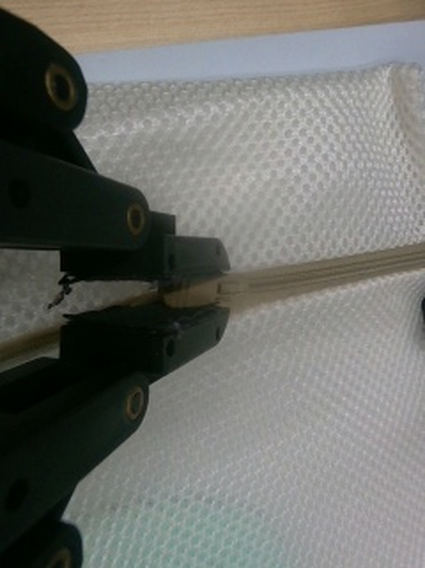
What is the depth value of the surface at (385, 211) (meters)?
0.147 m
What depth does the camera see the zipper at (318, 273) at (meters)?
0.131 m
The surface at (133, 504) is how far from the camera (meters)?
0.135 m
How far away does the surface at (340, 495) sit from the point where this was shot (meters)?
0.165 m
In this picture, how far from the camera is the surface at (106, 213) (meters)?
0.063 m
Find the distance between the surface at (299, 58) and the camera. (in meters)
0.135 m
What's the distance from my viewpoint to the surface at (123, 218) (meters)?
0.067 m
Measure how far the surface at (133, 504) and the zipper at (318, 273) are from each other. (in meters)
0.099 m
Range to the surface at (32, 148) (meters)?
0.060 m
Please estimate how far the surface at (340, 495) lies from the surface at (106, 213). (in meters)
0.157 m
